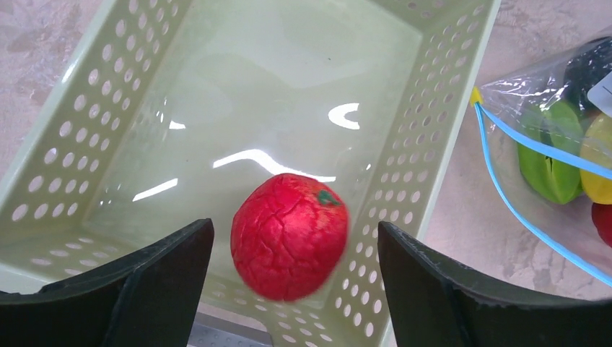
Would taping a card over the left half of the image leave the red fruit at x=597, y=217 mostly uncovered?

yes

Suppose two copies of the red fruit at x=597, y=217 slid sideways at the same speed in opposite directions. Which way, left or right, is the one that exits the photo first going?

right

